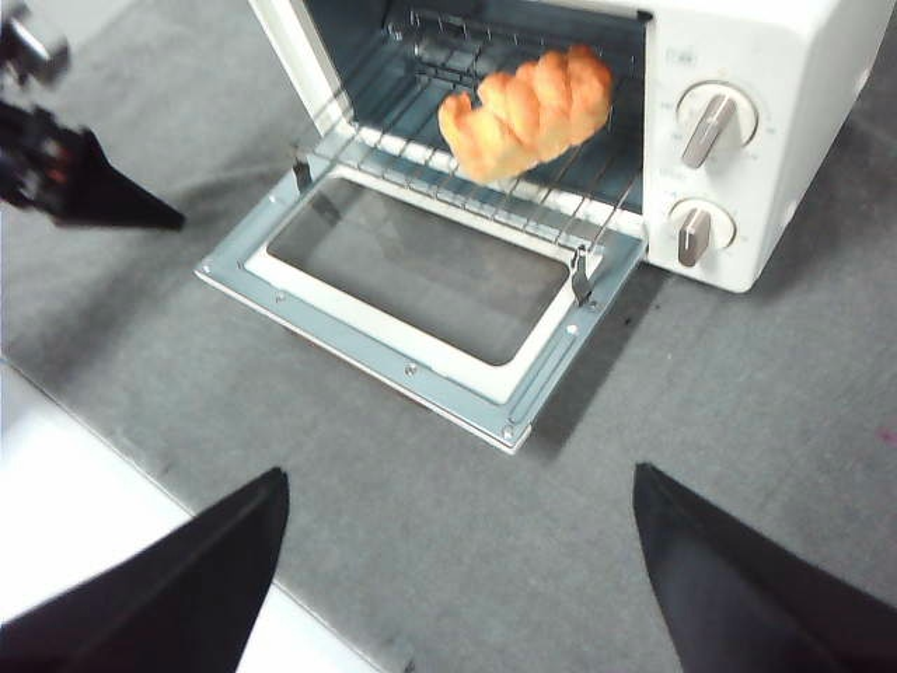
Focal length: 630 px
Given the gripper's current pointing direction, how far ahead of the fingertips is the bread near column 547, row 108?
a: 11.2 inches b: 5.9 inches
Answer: a
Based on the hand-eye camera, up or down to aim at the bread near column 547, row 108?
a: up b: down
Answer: a
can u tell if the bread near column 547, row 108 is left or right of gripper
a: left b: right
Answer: b
